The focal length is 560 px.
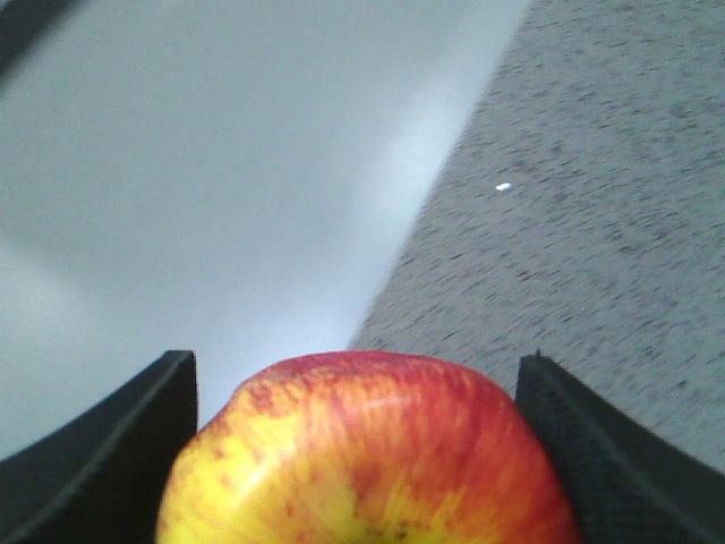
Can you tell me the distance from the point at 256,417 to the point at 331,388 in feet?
0.04

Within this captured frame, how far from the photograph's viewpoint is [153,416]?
93mm

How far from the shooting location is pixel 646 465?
77 mm

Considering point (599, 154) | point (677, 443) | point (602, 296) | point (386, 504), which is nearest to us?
point (386, 504)

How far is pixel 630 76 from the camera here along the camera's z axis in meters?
0.34

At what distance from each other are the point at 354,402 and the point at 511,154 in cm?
26.3

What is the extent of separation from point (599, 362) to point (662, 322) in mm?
38

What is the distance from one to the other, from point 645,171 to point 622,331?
0.10 metres

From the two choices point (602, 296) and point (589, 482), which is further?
point (602, 296)

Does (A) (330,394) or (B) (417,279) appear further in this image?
(B) (417,279)

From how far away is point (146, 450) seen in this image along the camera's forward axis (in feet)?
0.29

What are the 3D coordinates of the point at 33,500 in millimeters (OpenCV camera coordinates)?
(-39, 29, 66)

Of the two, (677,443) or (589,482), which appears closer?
(589,482)

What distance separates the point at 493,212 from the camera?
0.997ft

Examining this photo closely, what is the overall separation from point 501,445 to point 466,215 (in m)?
0.23

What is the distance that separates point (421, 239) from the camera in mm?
300

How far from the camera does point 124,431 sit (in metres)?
0.08

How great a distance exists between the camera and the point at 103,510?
0.07 meters

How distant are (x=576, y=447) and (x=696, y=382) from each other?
0.693 ft

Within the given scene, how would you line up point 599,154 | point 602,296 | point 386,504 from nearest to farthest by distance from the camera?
point 386,504, point 602,296, point 599,154

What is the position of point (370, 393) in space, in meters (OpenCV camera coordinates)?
(0.001, 0.022, 0.087)

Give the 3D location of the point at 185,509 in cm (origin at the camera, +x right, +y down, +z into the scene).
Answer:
(-2.6, 3.7, 8.1)

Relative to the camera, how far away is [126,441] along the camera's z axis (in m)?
0.08
